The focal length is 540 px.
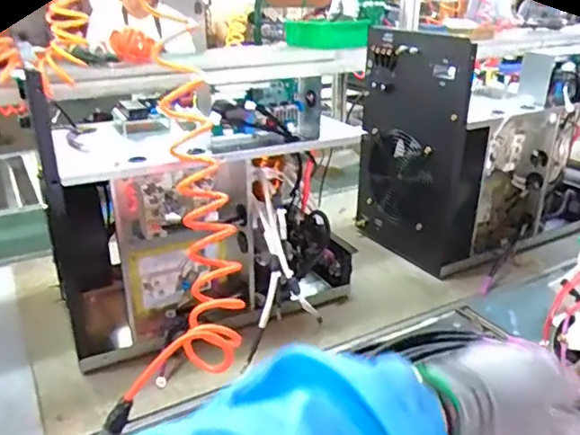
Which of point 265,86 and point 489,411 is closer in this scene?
point 489,411

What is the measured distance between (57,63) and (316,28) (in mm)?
740

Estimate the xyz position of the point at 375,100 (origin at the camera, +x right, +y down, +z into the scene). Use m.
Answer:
(0.184, -0.253, 1.157)

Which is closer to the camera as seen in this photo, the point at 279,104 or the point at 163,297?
the point at 279,104

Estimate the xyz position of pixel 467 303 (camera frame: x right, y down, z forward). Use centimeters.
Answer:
(33.4, 16.2, 101.2)

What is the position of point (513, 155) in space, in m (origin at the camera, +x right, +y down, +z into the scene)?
(0.470, -0.132, 1.133)

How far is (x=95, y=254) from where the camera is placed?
0.95 metres

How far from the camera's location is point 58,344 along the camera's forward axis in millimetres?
1137

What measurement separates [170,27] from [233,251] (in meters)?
1.42

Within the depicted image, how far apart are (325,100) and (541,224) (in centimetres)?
87.5

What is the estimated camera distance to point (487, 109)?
1.03 metres

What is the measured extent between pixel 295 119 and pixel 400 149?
0.38 metres

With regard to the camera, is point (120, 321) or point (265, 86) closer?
point (265, 86)

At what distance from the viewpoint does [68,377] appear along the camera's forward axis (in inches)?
34.10

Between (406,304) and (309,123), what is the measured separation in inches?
15.82

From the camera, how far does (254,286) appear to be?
0.96m

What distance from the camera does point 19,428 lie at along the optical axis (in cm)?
75.6

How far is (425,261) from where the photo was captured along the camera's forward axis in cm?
114.0

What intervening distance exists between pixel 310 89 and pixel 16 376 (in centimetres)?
65.2

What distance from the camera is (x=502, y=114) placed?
1049 mm

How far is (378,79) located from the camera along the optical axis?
1.12 metres

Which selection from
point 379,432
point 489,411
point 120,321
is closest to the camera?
point 379,432

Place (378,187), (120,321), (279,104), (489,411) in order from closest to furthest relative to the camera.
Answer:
(489,411) < (279,104) < (120,321) < (378,187)
